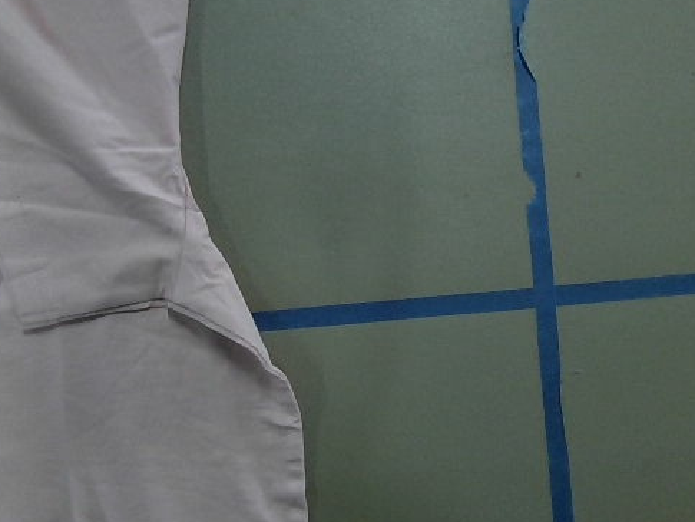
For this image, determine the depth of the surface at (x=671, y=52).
~32.8 cm.

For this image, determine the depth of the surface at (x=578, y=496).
~32.0 cm.

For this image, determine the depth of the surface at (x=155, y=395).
~31.8 cm.

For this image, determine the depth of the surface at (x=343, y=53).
~32.7 cm.

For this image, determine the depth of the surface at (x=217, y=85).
~32.7 cm.

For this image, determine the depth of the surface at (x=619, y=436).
~32.1 cm.

